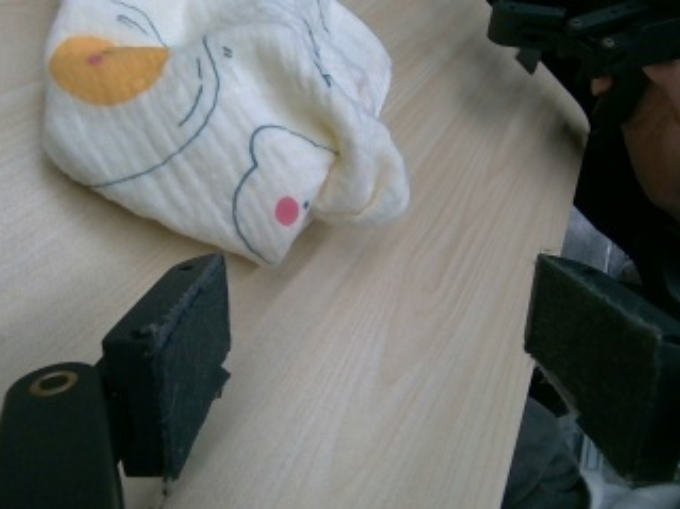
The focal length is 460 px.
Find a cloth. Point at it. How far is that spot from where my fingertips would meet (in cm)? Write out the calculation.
Where the fingertips would meet: pixel (378, 286), depth: about 11.4 cm
Cloth: pixel (218, 118), depth: about 13.7 cm
Forward = object depth - fingertip depth = 13.7 - 11.4 = 2.3 cm
Right of the fingertips: about -4.5 cm
Down from the fingertips: about -4.8 cm
Distance = sqrt(forward^2 + right^2 + down^2) = sqrt(2.3^2 + (-4.5)^2 + (-4.8)^2) = 7.0 cm
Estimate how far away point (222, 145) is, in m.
0.14
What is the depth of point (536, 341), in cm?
9.8
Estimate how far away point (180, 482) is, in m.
0.13
